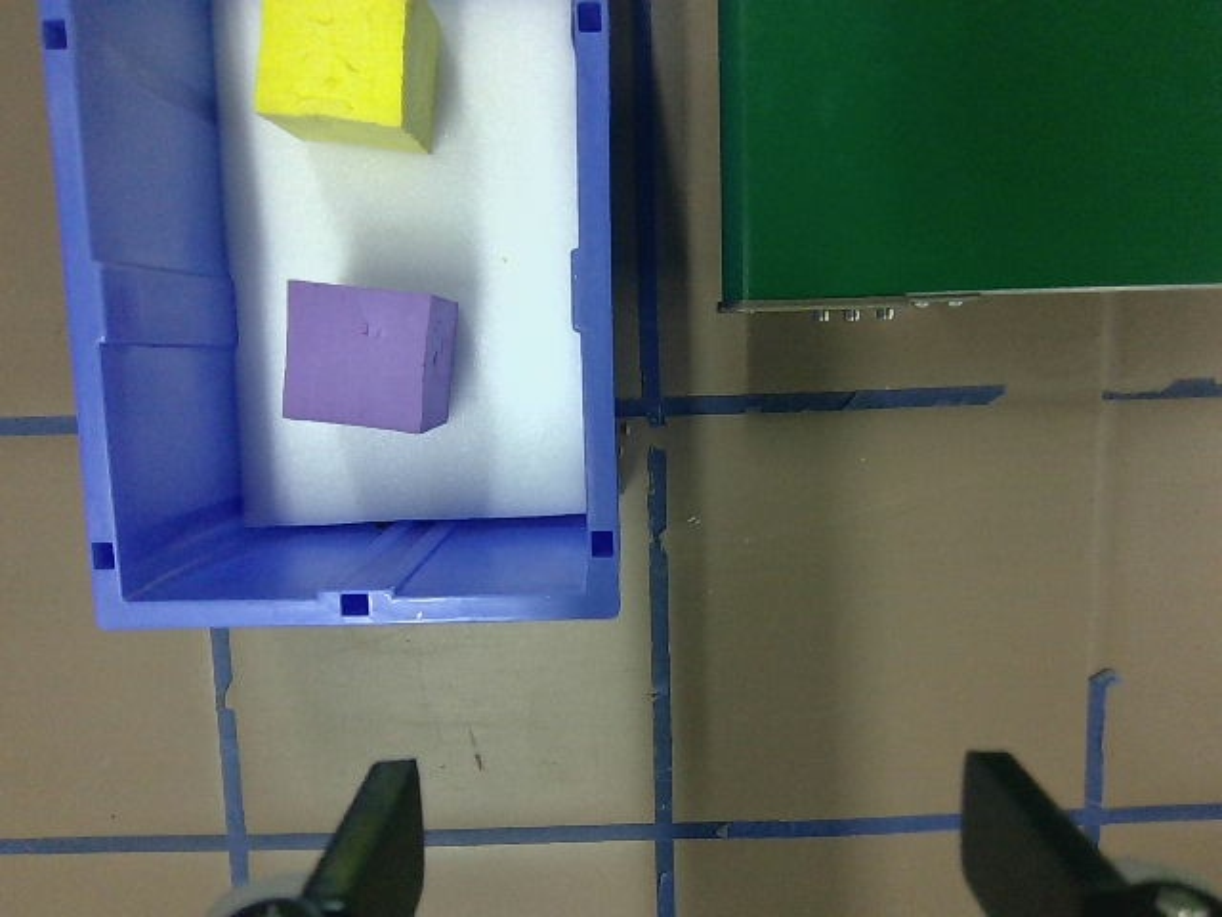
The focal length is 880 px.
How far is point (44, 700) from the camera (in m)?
0.489
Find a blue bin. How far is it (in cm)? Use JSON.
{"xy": [180, 562], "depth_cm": 37.7}
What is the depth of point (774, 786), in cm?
48.9
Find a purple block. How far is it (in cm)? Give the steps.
Position in the image: (371, 352)
Endpoints: (360, 425), (374, 288)
Size in the image = sqrt((374 - 360)^2 + (425 - 288)^2) = 138 px
True size ≈ 5.8 cm
Depth = focal length * true size / size in the image = 880 * 5.8 / 138 = 37.0 cm
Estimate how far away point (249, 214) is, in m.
0.422
